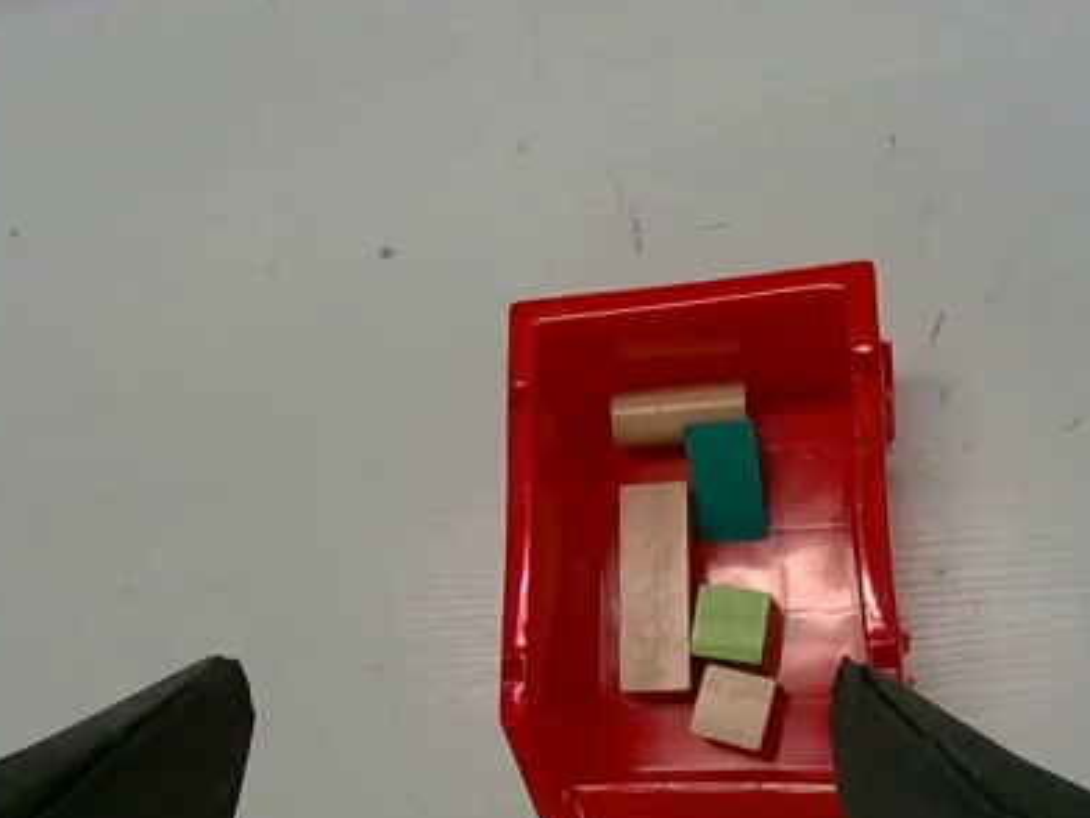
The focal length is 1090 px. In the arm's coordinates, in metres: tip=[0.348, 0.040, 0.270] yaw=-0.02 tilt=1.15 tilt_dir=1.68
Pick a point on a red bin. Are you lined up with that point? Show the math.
Red bin: at (526, 577)
Going straight down, the gripper lands at: (752, 775)
Offset right in the image ≈ -0.065 m
Offset up in the image ≈ 0.060 m
Image right, in the arm's axes = (cos(yaw), sin(yaw)) = (cos(-0.02), sin(-0.02)) = (1.000, -0.020)
Image up, in the arm's axes = (-sin(yaw), cos(yaw)) = (0.020, 1.000)
Move = offset right × image right + offset up × image up = -0.065 × (1.000, -0.020) + 0.060 × (0.020, 1.000) = (-0.064, 0.061) m
Target = tip + move = (0.348, 0.040) + (-0.064, 0.061) = (0.284, 0.101) m
Distance to move = √((-0.064)² + 0.061²) = 0.088 m
Lined up (within 0.02 m)? 0.088 ≥ 0.02, so no
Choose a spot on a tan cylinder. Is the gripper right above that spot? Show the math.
Tan cylinder: at (679, 413)
Going straight down, the gripper lands at: (752, 775)
Offset right in the image ≈ -0.025 m
Offset up in the image ≈ 0.130 m
Image right, in the arm's axes = (cos(yaw), sin(yaw)) = (cos(-0.02), sin(-0.02)) = (1.000, -0.020)
Image up, in the arm's axes = (-sin(yaw), cos(yaw)) = (0.020, 1.000)
Move = offset right × image right + offset up × image up = -0.025 × (1.000, -0.020) + 0.130 × (0.020, 1.000) = (-0.022, 0.131) m
Target = tip + move = (0.348, 0.040) + (-0.022, 0.131) = (0.326, 0.171) m
Distance to move = √((-0.022)² + 0.131²) = 0.133 m
Lined up (within 0.02 m)? 0.133 ≥ 0.02, so no
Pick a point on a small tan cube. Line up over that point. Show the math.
Small tan cube: at (738, 708)
Going straight down, the gripper lands at: (752, 775)
Offset right in the image ≈ -0.007 m
Offset up in the image ≈ 0.023 m
Image right, in the arm's axes = (cos(yaw), sin(yaw)) = (cos(-0.02), sin(-0.02)) = (1.000, -0.020)
Image up, in the arm's axes = (-sin(yaw), cos(yaw)) = (0.020, 1.000)
Move = offset right × image right + offset up × image up = -0.007 × (1.000, -0.020) + 0.023 × (0.020, 1.000) = (-0.007, 0.023) m
Target = tip + move = (0.348, 0.040) + (-0.007, 0.023) = (0.341, 0.063) m
Distance to move = √((-0.007)² + 0.023²) = 0.024 m
Lined up already (within 0.02 m)? 0.024 ≥ 0.02, so no
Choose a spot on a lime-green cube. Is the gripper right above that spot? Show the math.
Lime-green cube: at (732, 627)
Going straight down, the gripper lands at: (752, 775)
Offset right in the image ≈ -0.008 m
Offset up in the image ≈ 0.051 m
Image right, in the arm's axes = (cos(yaw), sin(yaw)) = (cos(-0.02), sin(-0.02)) = (1.000, -0.020)
Image up, in the arm's axes = (-sin(yaw), cos(yaw)) = (0.020, 1.000)
Move = offset right × image right + offset up × image up = -0.008 × (1.000, -0.020) + 0.051 × (0.020, 1.000) = (-0.007, 0.051) m
Target = tip + move = (0.348, 0.040) + (-0.007, 0.051) = (0.341, 0.091) m
Distance to move = √((-0.007)² + 0.051²) = 0.051 m
Lined up (within 0.02 m)? 0.051 ≥ 0.02, so no
